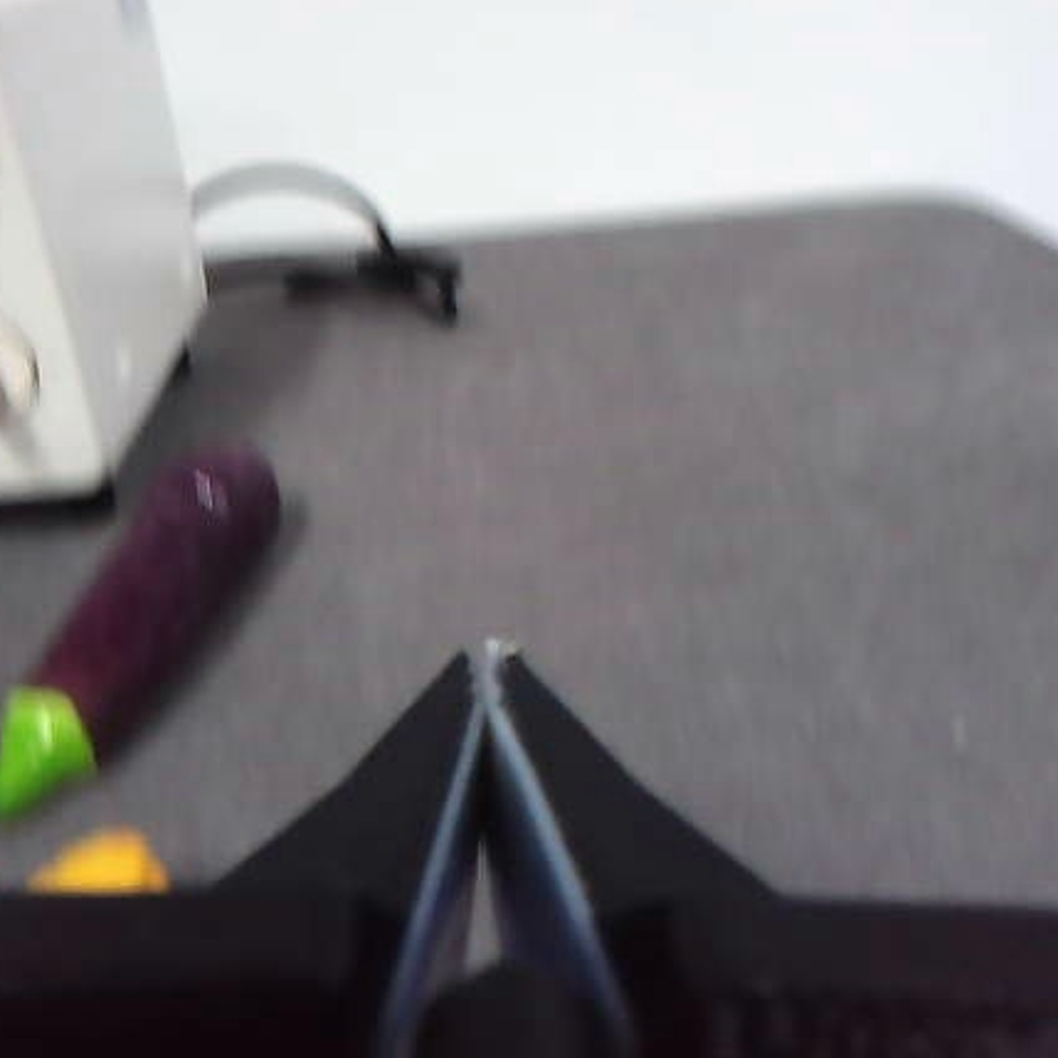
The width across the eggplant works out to thirty-eight millimetres.
